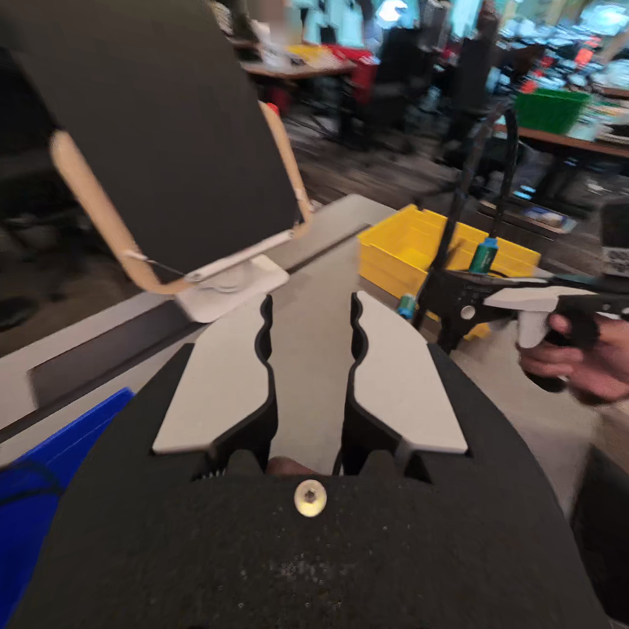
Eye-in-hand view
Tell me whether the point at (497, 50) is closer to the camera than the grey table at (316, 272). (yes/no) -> no
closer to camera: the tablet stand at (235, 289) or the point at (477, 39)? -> the tablet stand at (235, 289)
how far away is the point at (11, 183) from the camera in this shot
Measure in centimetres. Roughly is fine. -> 116 centimetres
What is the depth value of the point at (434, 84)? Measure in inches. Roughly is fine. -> 148 inches
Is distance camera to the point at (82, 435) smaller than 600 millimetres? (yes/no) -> yes
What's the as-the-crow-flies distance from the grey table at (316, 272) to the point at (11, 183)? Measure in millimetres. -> 1515 millimetres
